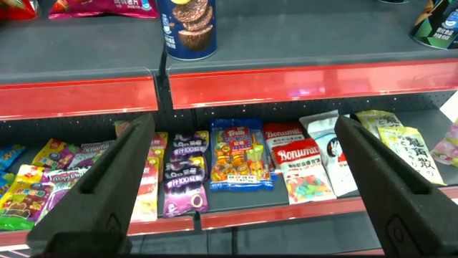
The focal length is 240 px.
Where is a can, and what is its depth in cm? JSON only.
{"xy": [187, 14], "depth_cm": 24.5}
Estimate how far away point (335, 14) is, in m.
0.381
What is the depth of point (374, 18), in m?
0.371
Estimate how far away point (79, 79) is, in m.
0.268
